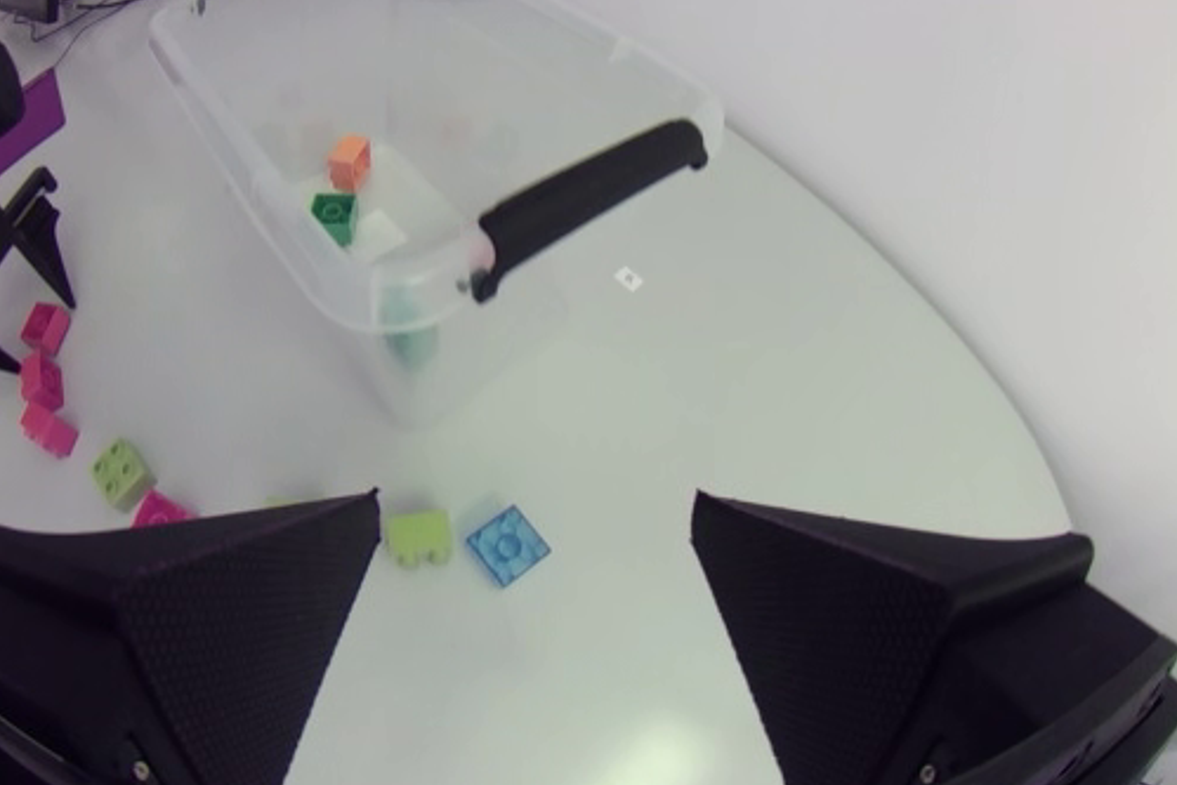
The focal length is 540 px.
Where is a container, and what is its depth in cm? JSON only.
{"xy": [524, 116], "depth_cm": 29.3}
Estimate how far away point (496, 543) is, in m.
0.26
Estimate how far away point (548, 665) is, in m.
0.25
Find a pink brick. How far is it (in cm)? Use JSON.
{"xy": [163, 505], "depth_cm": 23.3}
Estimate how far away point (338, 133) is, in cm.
37.1
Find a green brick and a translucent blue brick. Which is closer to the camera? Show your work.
Green brick: at (121, 470), depth ≈ 23.5 cm
Translucent blue brick: at (508, 545), depth ≈ 26.3 cm
Comparison: 23.5 < 26.3
Closer to the camera: green brick
